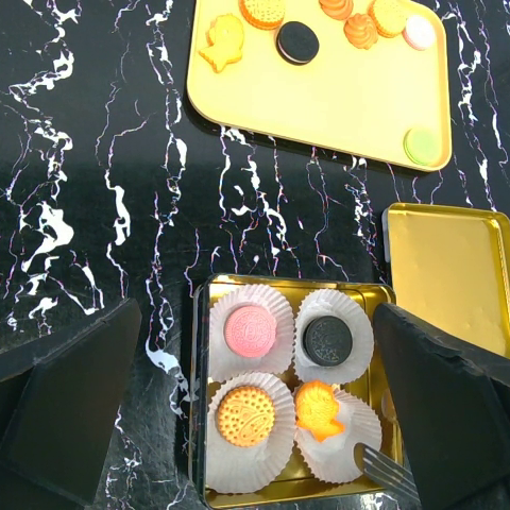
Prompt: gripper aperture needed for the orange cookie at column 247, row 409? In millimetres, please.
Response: 47

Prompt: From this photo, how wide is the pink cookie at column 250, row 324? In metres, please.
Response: 0.044

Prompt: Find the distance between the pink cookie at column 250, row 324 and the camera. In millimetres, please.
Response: 358

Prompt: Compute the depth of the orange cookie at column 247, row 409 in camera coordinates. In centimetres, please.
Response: 33.9

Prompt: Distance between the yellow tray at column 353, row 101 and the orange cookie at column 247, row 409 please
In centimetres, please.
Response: 34.0

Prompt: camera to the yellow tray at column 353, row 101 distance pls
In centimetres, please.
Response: 45.7

